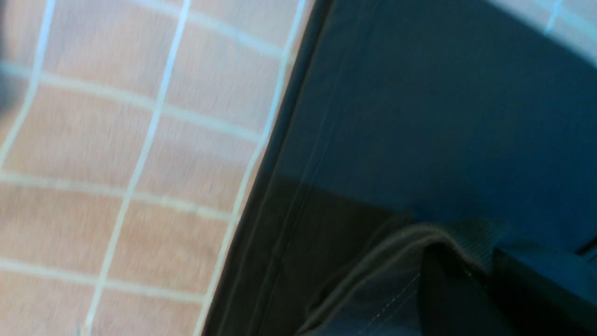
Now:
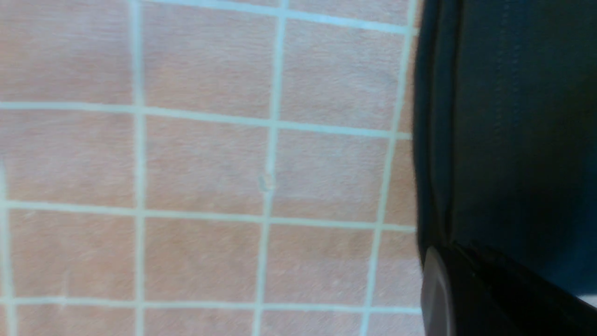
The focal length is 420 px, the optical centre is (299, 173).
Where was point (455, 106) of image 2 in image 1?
[261, 283]
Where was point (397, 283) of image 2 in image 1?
out of view
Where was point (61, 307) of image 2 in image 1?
out of view
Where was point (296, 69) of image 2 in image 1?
[128, 240]
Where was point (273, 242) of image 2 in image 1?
out of view
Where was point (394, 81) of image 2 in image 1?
[214, 257]
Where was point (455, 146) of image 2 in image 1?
[257, 315]
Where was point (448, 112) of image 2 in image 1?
[255, 286]
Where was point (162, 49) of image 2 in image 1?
[3, 213]
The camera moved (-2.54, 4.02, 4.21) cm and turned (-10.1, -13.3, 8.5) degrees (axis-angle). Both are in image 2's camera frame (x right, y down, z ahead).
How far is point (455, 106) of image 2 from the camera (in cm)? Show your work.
Same point in image 1: (261, 283)
Lens distortion: small
Corrected for the turn = (261, 283) rotated by (10.1, 13.3, -8.5) degrees = (370, 204)
Parallax in y = 204 - 106 = 98 px
Pixels from centre = 204 - 173 = 31 px
Depth = (focal length * move down - pixels from centre * move ahead) / parallax = (420 * 4.02 - 31 * 4.21) / 98 = (1688.4 - 130.51) / 98 = 1557.89 / 98 = 15.9 cm
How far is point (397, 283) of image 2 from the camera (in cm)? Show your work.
Same point in image 1: out of view, so can't triangulate
Depth by eye ~ 18.3 cm
